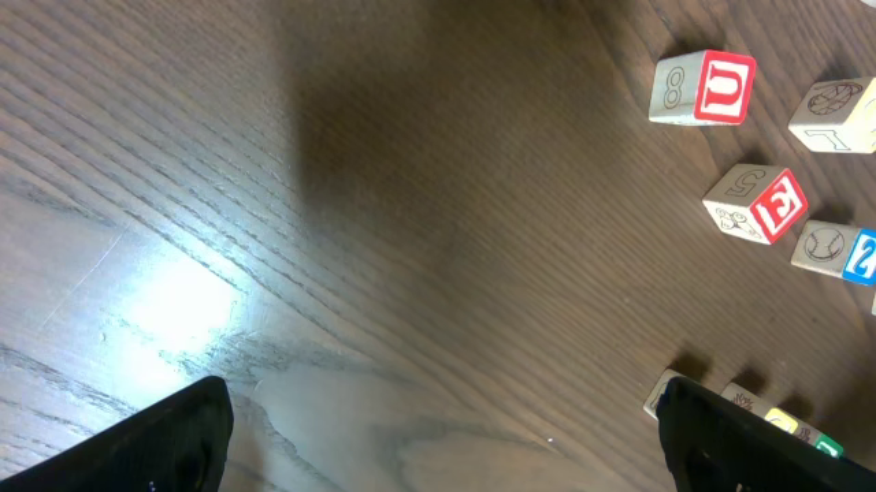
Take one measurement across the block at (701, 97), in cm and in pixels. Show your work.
Actual span: about 3.2 cm
Edge pixels: (699, 124), (705, 51)
Span in the image = sqrt((705 - 699)^2 + (124 - 51)^2) = 73 px
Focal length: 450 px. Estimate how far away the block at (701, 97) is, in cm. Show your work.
Depth = focal length * actual span / span in the image = 450 * 3.2 / 73 = 19.7 cm
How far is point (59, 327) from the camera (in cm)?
18.1
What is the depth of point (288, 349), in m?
0.21
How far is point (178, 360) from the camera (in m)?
0.20
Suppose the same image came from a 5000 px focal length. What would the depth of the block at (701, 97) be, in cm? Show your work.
Depth = focal length * actual span / span in the image = 5000 * 3.2 / 73 = 219.2 cm
